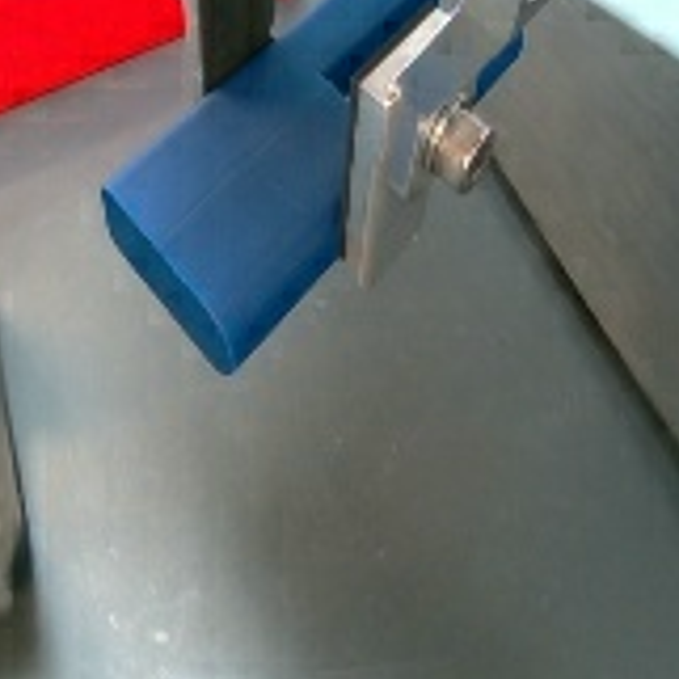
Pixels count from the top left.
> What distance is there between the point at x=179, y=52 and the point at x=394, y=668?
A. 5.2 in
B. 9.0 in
B
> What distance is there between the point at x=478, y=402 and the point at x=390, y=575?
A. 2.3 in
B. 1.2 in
A
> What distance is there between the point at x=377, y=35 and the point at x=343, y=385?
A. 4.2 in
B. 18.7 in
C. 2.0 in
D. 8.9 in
A
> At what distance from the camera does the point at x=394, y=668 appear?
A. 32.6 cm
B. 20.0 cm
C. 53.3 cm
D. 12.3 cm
B
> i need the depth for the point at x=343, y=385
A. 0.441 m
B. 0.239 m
B
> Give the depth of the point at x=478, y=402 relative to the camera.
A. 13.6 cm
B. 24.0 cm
B
